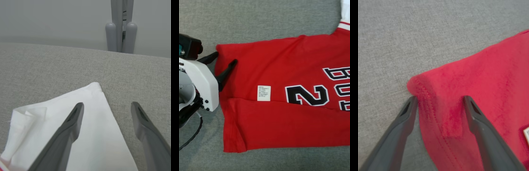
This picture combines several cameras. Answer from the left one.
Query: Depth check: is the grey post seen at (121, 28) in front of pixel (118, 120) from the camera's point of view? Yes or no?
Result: no
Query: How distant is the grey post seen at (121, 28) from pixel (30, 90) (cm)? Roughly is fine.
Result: 34 centimetres
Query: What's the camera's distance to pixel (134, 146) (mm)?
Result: 111 millimetres
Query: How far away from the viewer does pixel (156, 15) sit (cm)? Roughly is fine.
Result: 32 centimetres
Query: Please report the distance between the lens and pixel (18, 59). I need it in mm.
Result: 233 millimetres
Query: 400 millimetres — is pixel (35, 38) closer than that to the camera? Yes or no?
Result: no
